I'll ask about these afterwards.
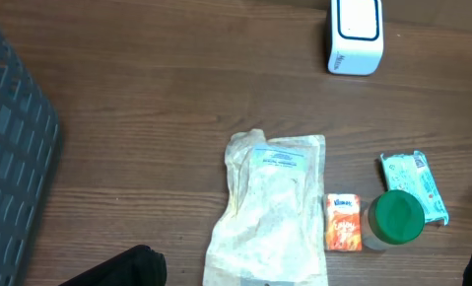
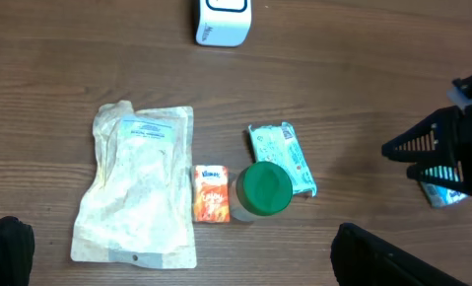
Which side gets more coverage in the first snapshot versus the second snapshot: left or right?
Left
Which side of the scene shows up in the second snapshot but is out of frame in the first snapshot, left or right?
Right
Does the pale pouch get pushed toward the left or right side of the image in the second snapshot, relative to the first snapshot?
Left
